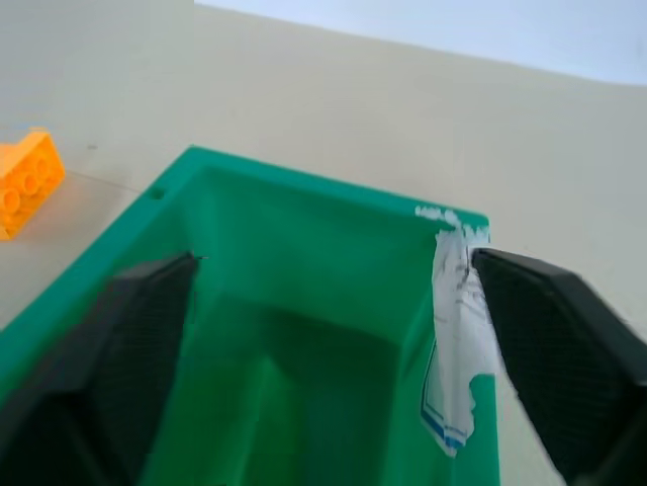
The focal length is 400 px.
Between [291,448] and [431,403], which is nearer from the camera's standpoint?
[431,403]

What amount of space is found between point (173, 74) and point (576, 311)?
39.9cm

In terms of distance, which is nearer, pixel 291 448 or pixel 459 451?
pixel 459 451

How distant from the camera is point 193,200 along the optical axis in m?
0.157

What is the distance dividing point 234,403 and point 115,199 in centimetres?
16.3

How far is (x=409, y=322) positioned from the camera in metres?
0.177

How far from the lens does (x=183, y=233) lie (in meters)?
0.157

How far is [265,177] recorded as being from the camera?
0.153m

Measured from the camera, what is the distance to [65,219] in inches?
9.39

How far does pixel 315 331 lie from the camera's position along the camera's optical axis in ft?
0.615

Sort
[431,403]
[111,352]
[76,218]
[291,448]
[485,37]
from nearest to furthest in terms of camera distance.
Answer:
[111,352]
[431,403]
[291,448]
[76,218]
[485,37]

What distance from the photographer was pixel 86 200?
0.251m

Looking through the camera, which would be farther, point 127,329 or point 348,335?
point 348,335

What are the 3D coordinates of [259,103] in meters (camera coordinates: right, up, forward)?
(-0.052, 0.124, 0.354)

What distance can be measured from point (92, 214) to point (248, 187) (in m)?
0.140

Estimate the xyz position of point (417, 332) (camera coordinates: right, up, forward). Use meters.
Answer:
(0.043, -0.039, 0.173)

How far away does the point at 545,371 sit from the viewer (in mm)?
70

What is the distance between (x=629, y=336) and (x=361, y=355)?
0.130 m

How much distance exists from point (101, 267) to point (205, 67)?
1.075ft

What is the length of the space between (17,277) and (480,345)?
0.226 meters

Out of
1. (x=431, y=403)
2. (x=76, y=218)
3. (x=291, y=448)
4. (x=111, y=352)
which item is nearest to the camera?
(x=111, y=352)

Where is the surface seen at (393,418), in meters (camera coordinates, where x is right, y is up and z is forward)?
(0.031, -0.072, 0.164)

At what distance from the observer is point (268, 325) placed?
0.187 metres
